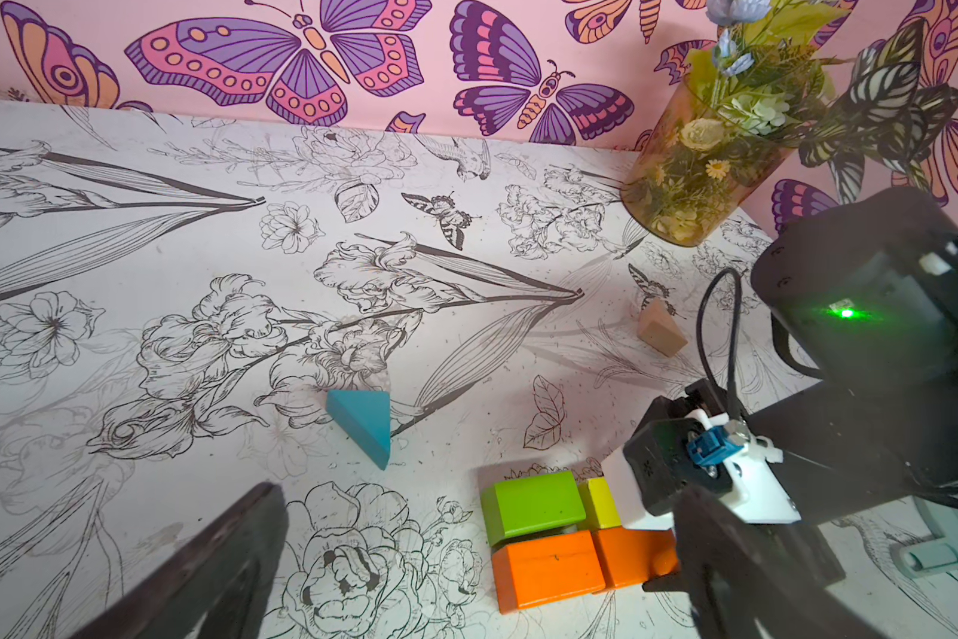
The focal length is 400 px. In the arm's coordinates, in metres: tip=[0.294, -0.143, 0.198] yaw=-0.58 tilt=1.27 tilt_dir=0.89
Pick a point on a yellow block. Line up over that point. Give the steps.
Yellow block: at (603, 517)
Going straight down, the gripper lands at: (380, 626)
Error right in the image ≈ 0.135 m
Error up in the image ≈ 0.054 m
Image right, in the arm's axes = (cos(yaw), sin(yaw)) = (cos(-0.58), sin(-0.58)) = (0.836, -0.548)
Image up, in the arm's axes = (-sin(yaw), cos(yaw)) = (0.548, 0.836)
Move = error right × image right + error up × image up = 0.135 × (0.836, -0.548) + 0.054 × (0.548, 0.836) = (0.142, -0.029) m
New position = tip + move = (0.294, -0.143) + (0.142, -0.029) = (0.436, -0.172) m
Distance to move = √(0.142² + (-0.029)²) = 0.145 m
Already lined up (within 0.02 m)? 0.145 ≥ 0.02, so no
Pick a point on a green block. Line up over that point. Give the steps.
Green block: at (530, 505)
Going straight down, the gripper lands at: (380, 626)
Error right in the image ≈ 0.083 m
Error up in the image ≈ 0.056 m
Image right, in the arm's axes = (cos(yaw), sin(yaw)) = (cos(-0.58), sin(-0.58)) = (0.836, -0.548)
Image up, in the arm's axes = (-sin(yaw), cos(yaw)) = (0.548, 0.836)
Move = error right × image right + error up × image up = 0.083 × (0.836, -0.548) + 0.056 × (0.548, 0.836) = (0.100, 0.001) m
New position = tip + move = (0.294, -0.143) + (0.100, 0.001) = (0.394, -0.142) m
Distance to move = √(0.100² + 0.001²) = 0.100 m
Already lined up (within 0.02 m)? 0.100 ≥ 0.02, so no
